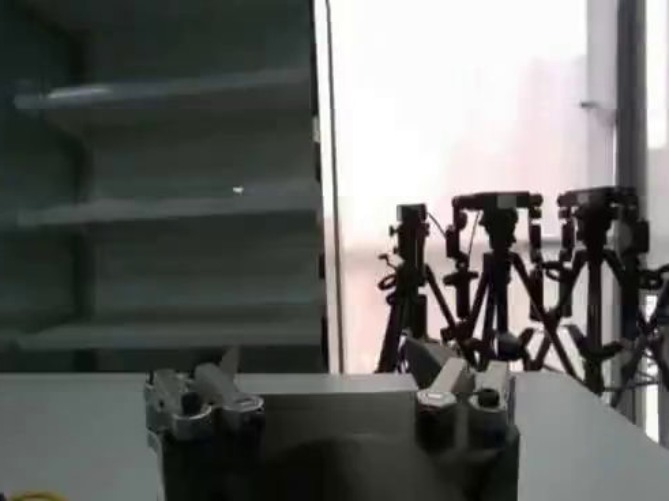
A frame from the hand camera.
Distance of the spot at pixel (447, 187) from the lens, in feet? Leave out the unit. Answer: 5.6
Estimate how far from the lens the spot at pixel (423, 189) is. Give it in feet. Leave out the unit. Answer: 5.6
Okay, how far behind the spot at pixel (0, 338) does the spot at pixel (154, 72) sit, in feet? Leave out the unit. Answer: 1.3
What is the distance between the camera and the spot at pixel (661, 409), in feet? Leave out the unit. Answer: 5.4
Say the depth of the spot at pixel (356, 298). Give it in feet. Leave out the unit. Answer: 5.4
distance camera the spot at pixel (408, 117)
Give it in feet. Leave out the unit. Answer: 5.6
